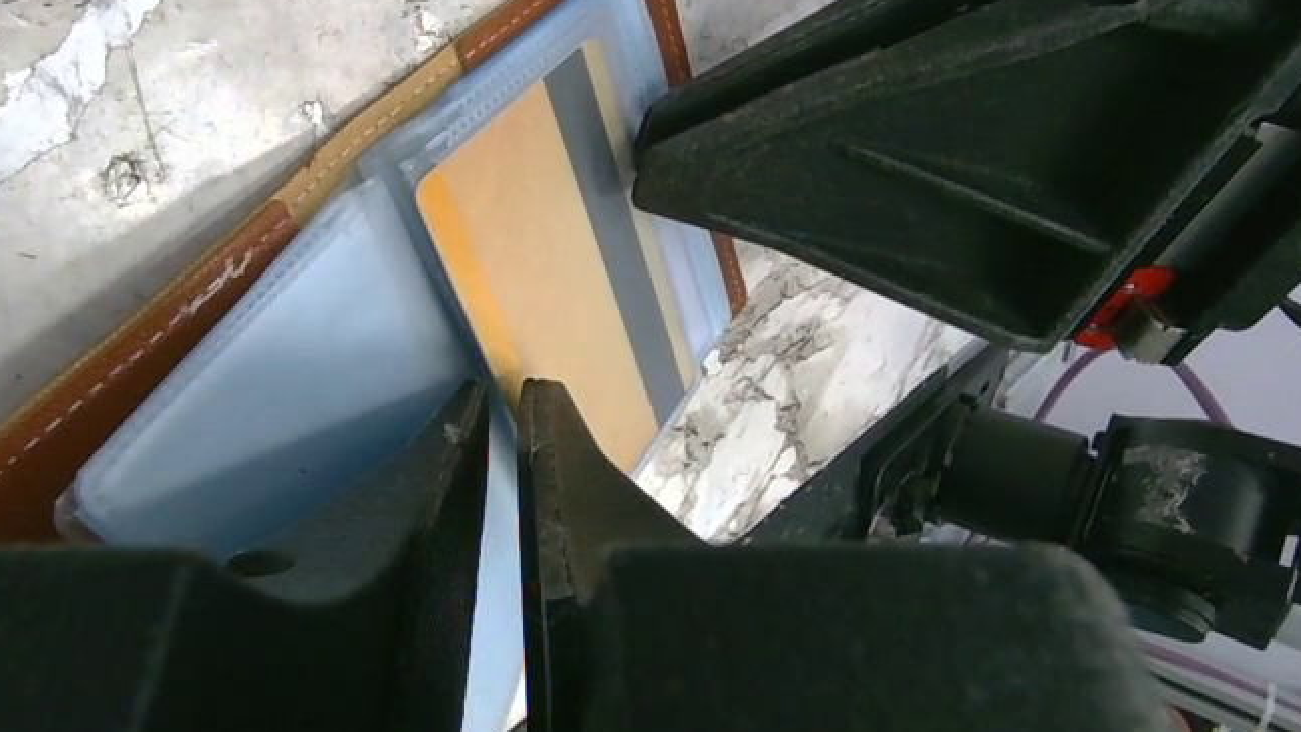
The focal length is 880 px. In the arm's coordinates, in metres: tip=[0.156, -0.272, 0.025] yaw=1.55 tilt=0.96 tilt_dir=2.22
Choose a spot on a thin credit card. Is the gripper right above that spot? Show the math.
Thin credit card: at (541, 232)
Where the gripper would land: (432, 367)
Error right in the picture ≈ 0.016 m
Error up in the picture ≈ 0.024 m
Picture right, in the arm's axes = (cos(yaw), sin(yaw)) = (cos(1.55), sin(1.55)) = (0.021, 1.000)
Picture up, in the arm's axes = (-sin(yaw), cos(yaw)) = (-1.000, 0.021)
Move = error right × picture right + error up × picture up = 0.016 × (0.021, 1.000) + 0.024 × (-1.000, 0.021) = (-0.024, 0.017) m
New position = tip + move = (0.156, -0.272) + (-0.024, 0.017) = (0.132, -0.255) m
Distance to move = √((-0.024)² + 0.017²) = 0.029 m
Lined up (within 0.02 m)? 0.029 ≥ 0.02, so no
